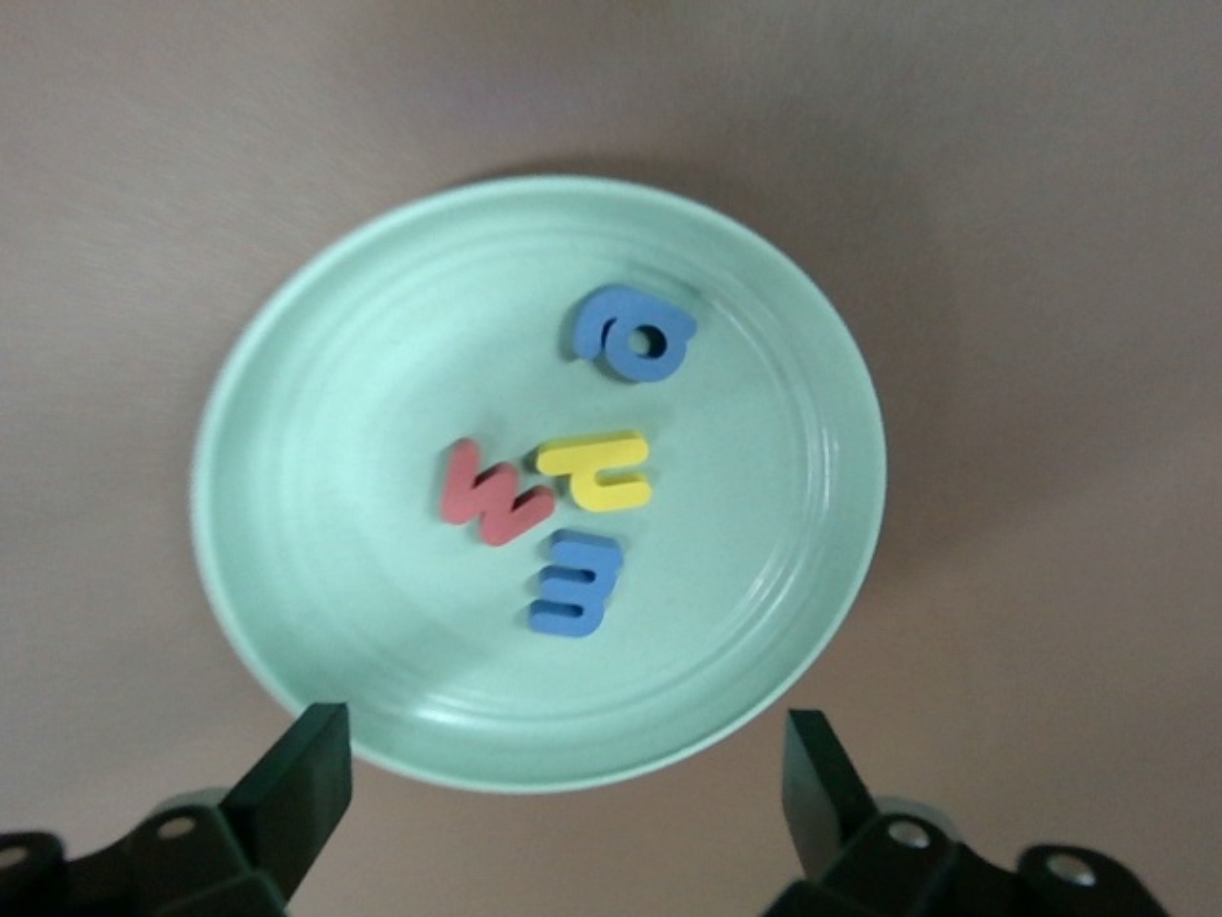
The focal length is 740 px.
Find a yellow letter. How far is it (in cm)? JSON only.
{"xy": [596, 474], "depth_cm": 23.0}
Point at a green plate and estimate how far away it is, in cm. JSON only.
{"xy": [327, 478], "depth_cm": 21.8}
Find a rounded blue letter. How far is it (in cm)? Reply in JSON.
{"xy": [632, 331], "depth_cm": 21.4}
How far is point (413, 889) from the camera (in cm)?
30.0
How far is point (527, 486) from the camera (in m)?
0.231
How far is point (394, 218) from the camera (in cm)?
17.6
